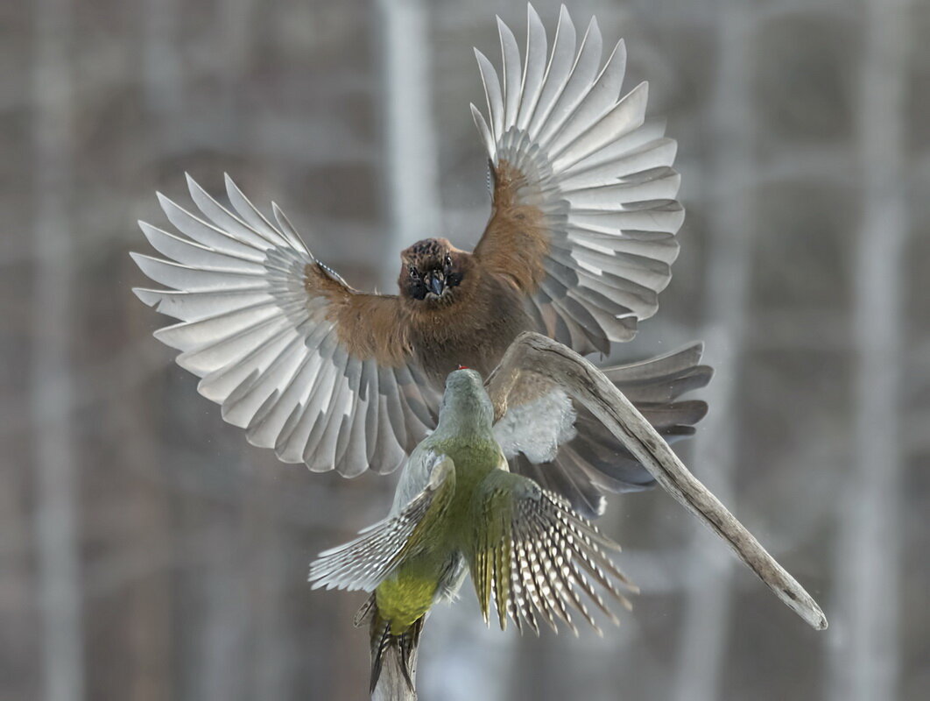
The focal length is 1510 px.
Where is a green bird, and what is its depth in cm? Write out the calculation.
Pixel: (468, 539)
Edge pixels: (315, 586), (567, 503)
Size in pixels = sqrt((567 - 315)^2 + (586 - 503)^2) = 265 px
Real size ≈ 19.0 cm
Distance from the camera = focal length * real size / size in pixels = 1510 * 19.0 / 265 = 108.3 cm
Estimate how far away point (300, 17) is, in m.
1.618
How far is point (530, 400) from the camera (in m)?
1.213
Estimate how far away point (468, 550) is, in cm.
110.9
